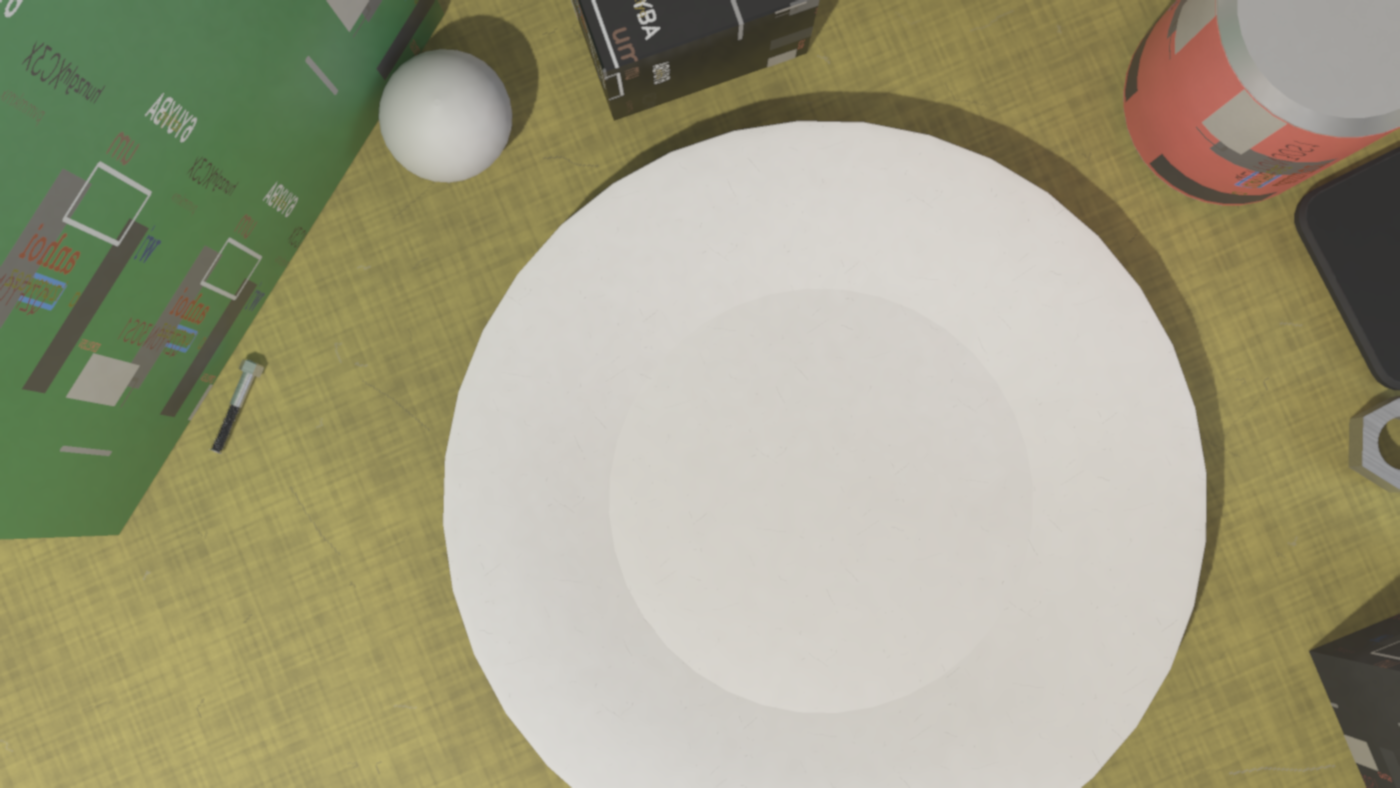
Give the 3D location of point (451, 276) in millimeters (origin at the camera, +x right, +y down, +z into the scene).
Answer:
(-77, -37, 626)

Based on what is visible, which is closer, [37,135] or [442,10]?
[37,135]

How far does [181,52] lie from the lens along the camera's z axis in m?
0.440

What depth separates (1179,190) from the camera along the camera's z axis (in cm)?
62.0

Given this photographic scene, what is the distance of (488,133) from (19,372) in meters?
0.181

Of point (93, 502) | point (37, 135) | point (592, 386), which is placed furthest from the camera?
point (592, 386)

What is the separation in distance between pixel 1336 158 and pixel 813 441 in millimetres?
175

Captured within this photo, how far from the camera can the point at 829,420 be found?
61.9 centimetres

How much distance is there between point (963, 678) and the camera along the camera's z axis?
2.010ft

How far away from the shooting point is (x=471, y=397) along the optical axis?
0.600 m

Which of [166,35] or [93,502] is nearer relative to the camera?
[166,35]

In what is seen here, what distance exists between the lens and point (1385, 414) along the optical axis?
1.999ft

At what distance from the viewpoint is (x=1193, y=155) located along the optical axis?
58.1 centimetres

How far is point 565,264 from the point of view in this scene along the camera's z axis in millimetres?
605

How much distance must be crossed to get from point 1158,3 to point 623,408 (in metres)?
0.210

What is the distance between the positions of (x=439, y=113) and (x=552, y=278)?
5.9 cm

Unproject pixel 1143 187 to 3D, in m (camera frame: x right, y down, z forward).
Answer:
(0.138, -0.064, 0.627)
